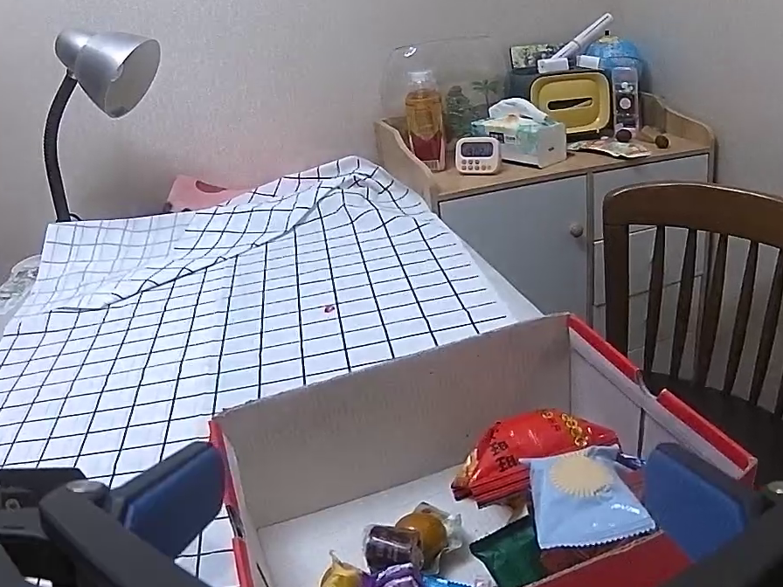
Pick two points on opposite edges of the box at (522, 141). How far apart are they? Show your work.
Actual span ~ 17.8 cm
Edges: (472, 134), (566, 147)
Span in pixels = sqrt((566 - 472)**2 + (147 - 134)**2) = 95 px
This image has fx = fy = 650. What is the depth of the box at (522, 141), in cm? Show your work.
Depth = focal length * actual span / span in pixels = 650 * 17.8 / 95 = 121.8 cm
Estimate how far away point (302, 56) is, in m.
1.213
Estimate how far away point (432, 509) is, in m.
0.436
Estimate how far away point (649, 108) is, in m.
1.305
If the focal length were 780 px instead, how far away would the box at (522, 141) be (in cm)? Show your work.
Depth = focal length * actual span / span in pixels = 780 * 17.8 / 95 = 146.1 cm
